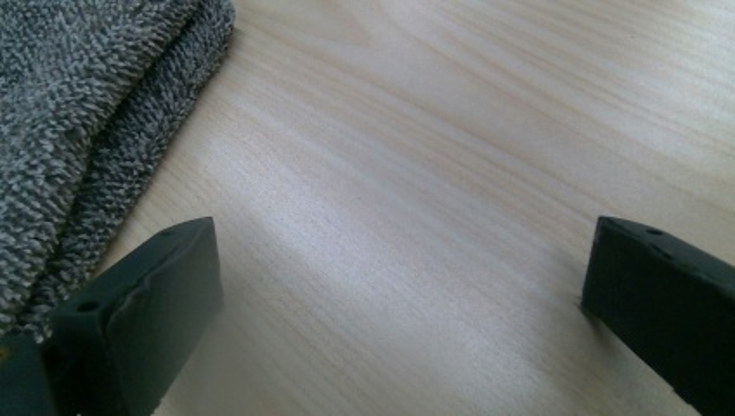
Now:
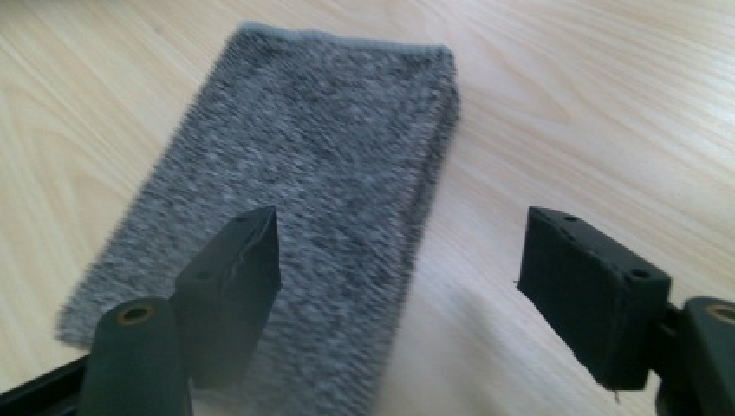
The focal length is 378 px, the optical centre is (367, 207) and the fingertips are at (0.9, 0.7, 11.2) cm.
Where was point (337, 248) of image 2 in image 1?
out of view
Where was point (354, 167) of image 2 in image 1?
[32, 84]
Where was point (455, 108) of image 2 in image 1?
[219, 26]
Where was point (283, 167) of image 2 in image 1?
out of view
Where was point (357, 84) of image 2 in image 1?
out of view
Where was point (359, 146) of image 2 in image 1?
[46, 59]
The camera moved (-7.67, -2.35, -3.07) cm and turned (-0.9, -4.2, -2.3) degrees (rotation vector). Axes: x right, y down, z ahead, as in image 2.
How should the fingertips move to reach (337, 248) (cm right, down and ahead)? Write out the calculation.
In image 1: out of view, so can't triangulate
Depth ≈ 12.6 cm
Right of the camera = (x - centre x) * depth / focal length = (337 - 367) * 12.6 / 378 = -1.0 cm
Down from the camera = (y - centre y) * depth / focal length = (248 - 207) * 12.6 / 378 = 1.4 cm
Offset = (right, down, depth) - fingertips = (-1.0, 1.4, 12.6) - (0.9, 0.7, 11.2) = (-1.9, 0.7, 1.4) cm
If I closed now, would that point be between the fingertips? maybe
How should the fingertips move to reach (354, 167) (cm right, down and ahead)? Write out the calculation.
In image 1: (32, 84)
Lens distortion: small
Corrected for the turn = (32, 84) rotated by (0.9, 4.2, 2.3) degrees = (82, 73)
Disparity in x = 82 - 354 = -272 px
Pixels from centre = 82 - 367 = -285 px
Depth = (focal length * move right - pixels from centre * move ahead) / disparity = (378 * (-7.67) - (-285) * (-3.07)) / (-272) = (-2899.26 - 874.95) / (-272) = -3774.21 / (-272) = 13.9 cm
Right of the camera = (x - centre x) * depth / focal length = (354 - 367) * 13.9 / 378 = -0.5 cm
Down from the camera = (y - centre y) * depth / focal length = (167 - 207) * 13.9 / 378 = -1.5 cm
Offset = (right, down, depth) - fingertips = (-0.5, -1.5, 13.9) - (0.9, 0.7, 11.2) = (-1.4, -2.2, 2.7) cm
If I closed now, would that point be between the fingertips? no
